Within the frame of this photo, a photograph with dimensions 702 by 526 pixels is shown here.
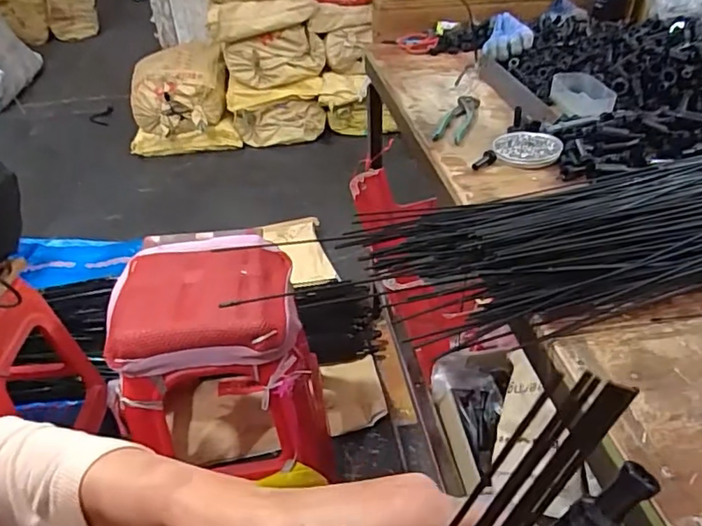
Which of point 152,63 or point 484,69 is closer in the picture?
point 484,69

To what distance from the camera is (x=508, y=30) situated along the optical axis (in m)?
1.054

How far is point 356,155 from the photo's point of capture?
2163 millimetres

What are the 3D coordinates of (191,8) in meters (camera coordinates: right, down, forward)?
(-0.700, -1.114, 2.455)

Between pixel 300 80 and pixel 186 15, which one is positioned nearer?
pixel 300 80

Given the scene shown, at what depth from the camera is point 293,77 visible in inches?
87.79

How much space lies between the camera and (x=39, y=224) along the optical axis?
211.7cm

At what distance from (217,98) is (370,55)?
4.218ft

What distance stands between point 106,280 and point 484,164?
1.253 metres

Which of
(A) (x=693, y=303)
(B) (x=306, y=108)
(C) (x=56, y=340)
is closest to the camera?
(A) (x=693, y=303)

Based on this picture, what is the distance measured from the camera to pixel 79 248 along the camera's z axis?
177.4 cm

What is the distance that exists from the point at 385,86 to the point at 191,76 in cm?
146.2

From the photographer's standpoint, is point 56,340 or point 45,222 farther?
point 45,222

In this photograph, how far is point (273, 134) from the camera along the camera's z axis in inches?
92.06

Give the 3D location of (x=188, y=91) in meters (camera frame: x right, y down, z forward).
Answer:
(-0.634, -0.672, 2.180)

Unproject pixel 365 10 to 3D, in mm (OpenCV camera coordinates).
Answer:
(56, -951, 2094)

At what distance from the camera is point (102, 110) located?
2610 mm

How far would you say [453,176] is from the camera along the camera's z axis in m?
0.688

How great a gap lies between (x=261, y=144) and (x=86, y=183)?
0.708 meters

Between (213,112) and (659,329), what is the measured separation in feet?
6.722

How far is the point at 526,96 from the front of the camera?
0.856 metres

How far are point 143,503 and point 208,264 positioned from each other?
75.7 cm

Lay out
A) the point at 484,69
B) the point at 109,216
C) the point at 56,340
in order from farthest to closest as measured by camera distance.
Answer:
the point at 109,216, the point at 56,340, the point at 484,69
